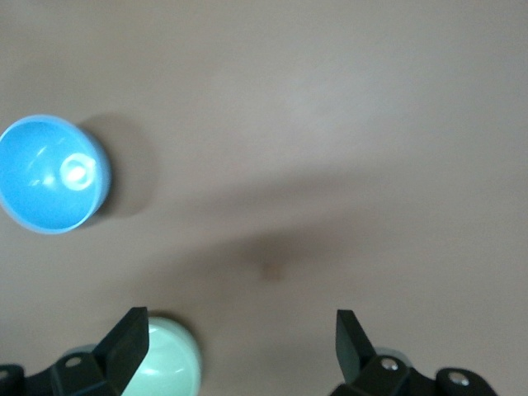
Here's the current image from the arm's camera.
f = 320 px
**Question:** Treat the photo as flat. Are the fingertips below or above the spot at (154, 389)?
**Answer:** The fingertips appear above the spot at (154, 389) in the photo.

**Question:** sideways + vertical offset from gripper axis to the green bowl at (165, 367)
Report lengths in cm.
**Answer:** Move 12.3cm to the left and 19.6cm down.

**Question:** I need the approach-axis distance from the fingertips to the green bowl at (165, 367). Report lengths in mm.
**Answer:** It's 243mm.

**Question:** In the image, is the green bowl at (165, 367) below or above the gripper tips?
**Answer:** The green bowl at (165, 367) appears below the gripper tips in the image.

